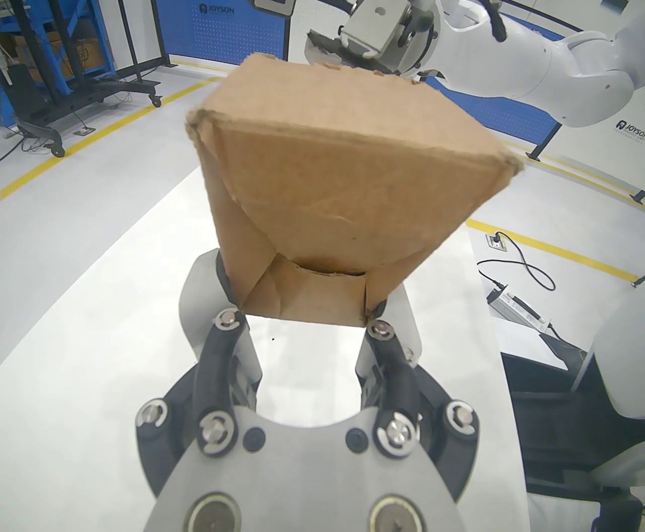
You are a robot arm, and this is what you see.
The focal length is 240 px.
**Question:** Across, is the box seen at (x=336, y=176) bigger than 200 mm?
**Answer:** no

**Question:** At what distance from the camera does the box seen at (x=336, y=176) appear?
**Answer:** About 6.1 cm.

